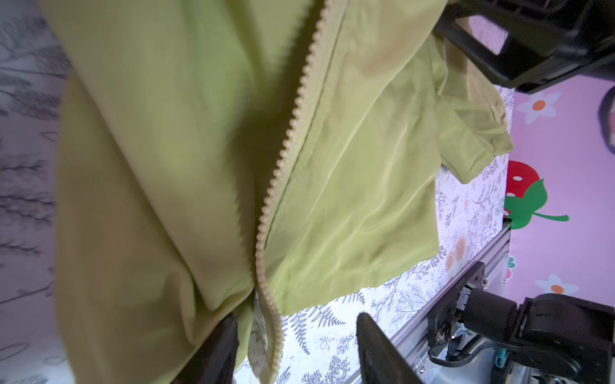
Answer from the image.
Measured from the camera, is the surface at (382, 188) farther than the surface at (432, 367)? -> No.
